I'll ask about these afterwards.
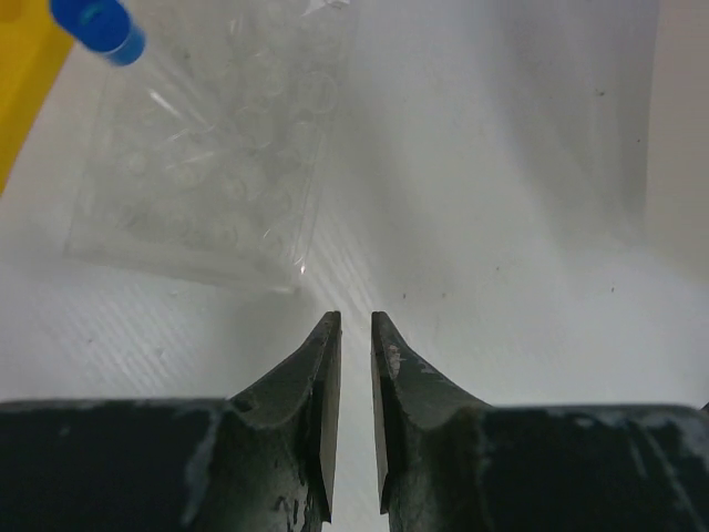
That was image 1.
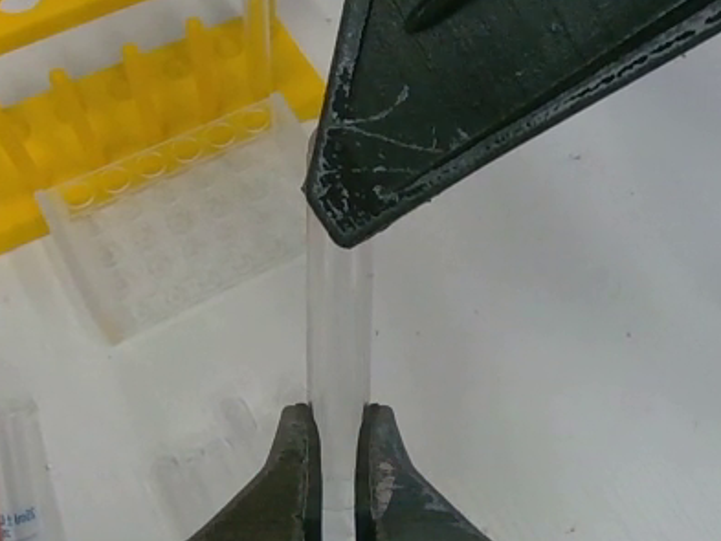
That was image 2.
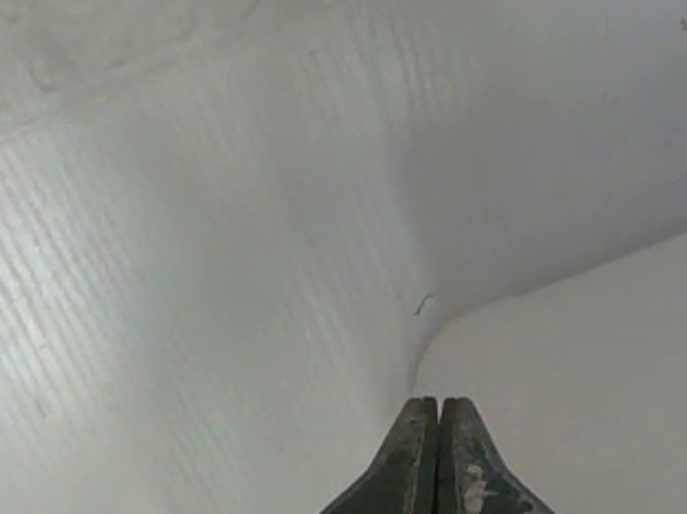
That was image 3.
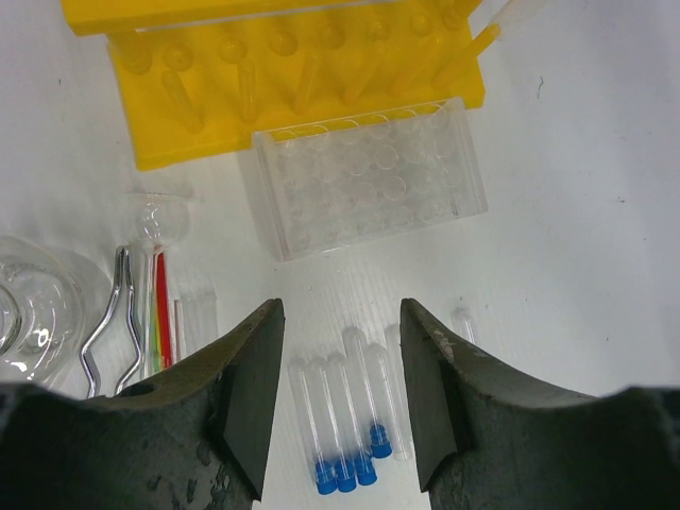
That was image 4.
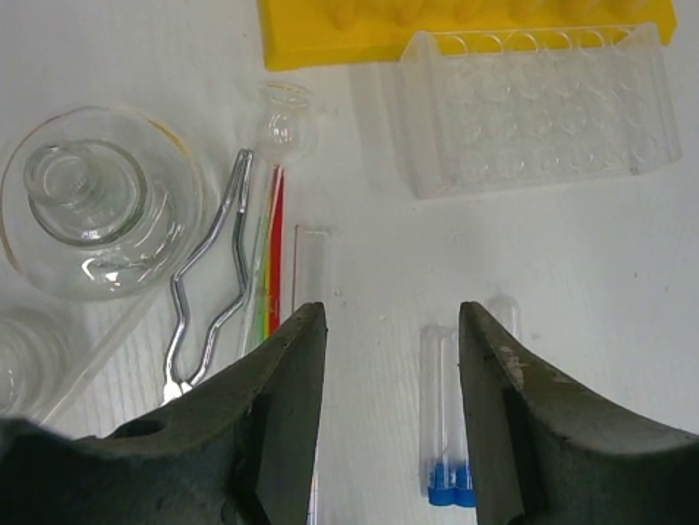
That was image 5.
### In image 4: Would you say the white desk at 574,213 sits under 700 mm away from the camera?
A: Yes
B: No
A: Yes

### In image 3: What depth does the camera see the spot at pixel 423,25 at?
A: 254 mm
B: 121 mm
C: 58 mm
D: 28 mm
A: 254 mm

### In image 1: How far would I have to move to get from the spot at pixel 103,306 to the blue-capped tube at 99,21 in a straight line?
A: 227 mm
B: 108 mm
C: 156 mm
B: 108 mm

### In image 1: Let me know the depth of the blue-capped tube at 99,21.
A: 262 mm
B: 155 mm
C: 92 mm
C: 92 mm

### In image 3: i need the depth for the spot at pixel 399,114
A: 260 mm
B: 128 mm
A: 260 mm

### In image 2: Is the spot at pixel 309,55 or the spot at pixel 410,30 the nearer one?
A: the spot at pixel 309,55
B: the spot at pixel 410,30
B: the spot at pixel 410,30

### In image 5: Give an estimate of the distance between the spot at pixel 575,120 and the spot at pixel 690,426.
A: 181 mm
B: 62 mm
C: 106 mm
A: 181 mm

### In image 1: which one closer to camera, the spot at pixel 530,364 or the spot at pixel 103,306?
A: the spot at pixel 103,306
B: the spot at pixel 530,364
A: the spot at pixel 103,306

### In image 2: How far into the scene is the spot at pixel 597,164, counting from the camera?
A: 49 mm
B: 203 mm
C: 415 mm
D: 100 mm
C: 415 mm

